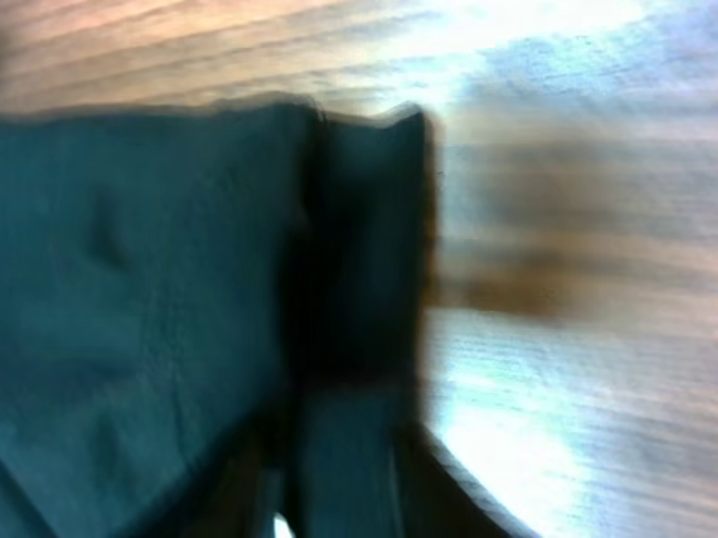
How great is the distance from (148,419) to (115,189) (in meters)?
0.069

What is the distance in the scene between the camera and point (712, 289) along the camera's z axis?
4.28 inches

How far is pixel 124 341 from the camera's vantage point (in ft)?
0.458

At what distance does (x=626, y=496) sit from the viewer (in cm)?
12.4

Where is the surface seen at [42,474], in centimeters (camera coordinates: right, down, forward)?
(-10.9, 7.1, 15.8)

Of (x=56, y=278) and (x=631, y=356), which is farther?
(x=56, y=278)

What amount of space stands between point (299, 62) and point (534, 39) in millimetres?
55

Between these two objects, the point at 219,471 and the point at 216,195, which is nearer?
the point at 219,471

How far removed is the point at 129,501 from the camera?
148 millimetres

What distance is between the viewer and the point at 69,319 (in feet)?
0.474

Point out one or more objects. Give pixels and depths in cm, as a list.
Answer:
- cloth (75, 269): 14.2 cm

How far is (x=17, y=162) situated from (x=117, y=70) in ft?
0.149

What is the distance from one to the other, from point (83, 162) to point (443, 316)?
4.47 inches

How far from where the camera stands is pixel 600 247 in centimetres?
11.3

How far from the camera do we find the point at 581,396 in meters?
0.121

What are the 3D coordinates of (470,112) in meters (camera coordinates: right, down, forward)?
(0.025, -0.036, 0.113)

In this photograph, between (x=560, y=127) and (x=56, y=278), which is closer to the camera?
(x=560, y=127)

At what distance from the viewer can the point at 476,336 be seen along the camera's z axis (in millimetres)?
125
